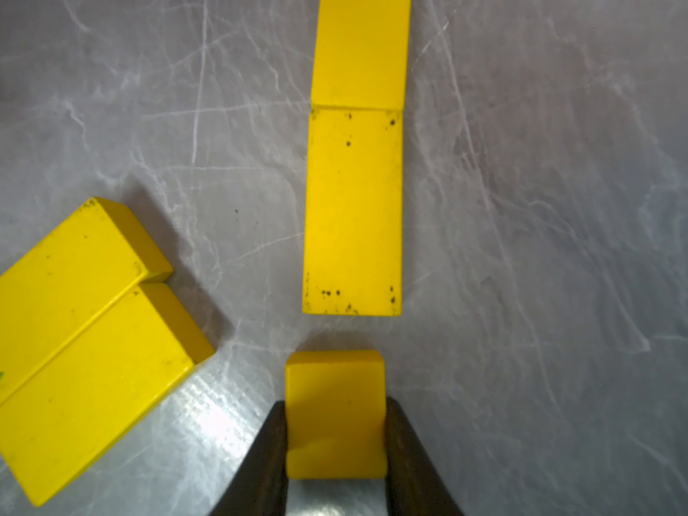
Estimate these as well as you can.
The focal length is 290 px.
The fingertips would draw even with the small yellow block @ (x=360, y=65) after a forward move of five centimetres.
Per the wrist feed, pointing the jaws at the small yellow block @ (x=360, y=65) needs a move up.
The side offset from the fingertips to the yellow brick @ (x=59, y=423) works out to nine centimetres left.
